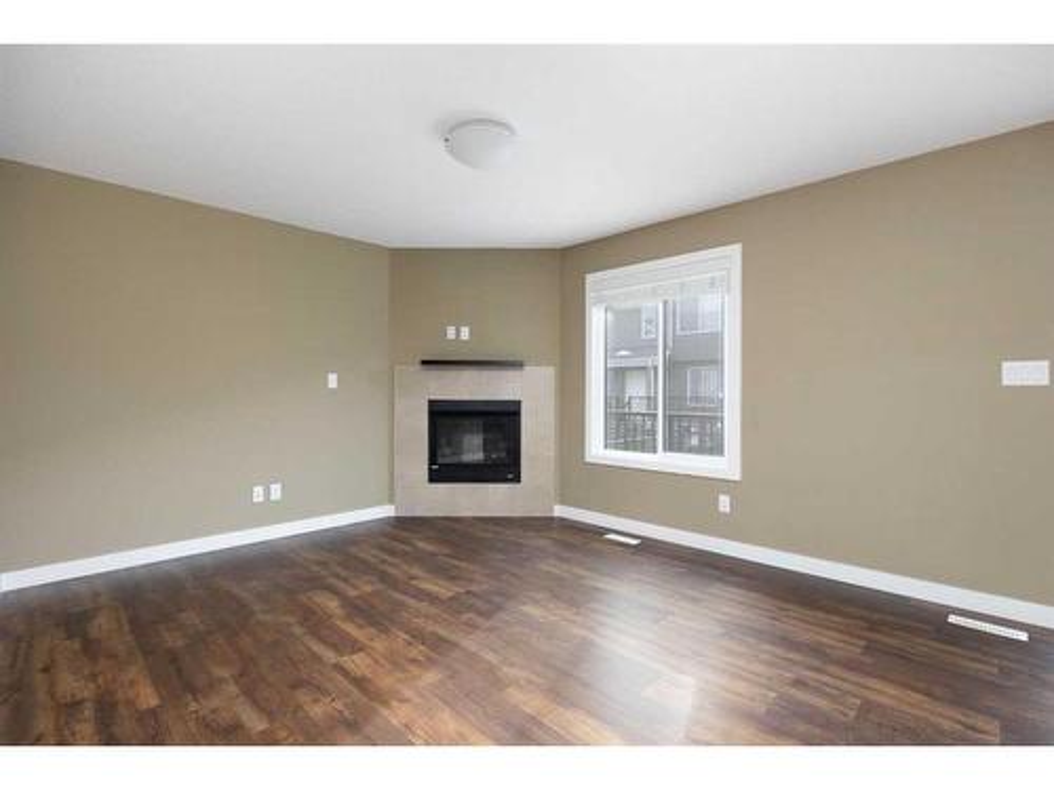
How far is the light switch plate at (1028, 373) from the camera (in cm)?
246.5
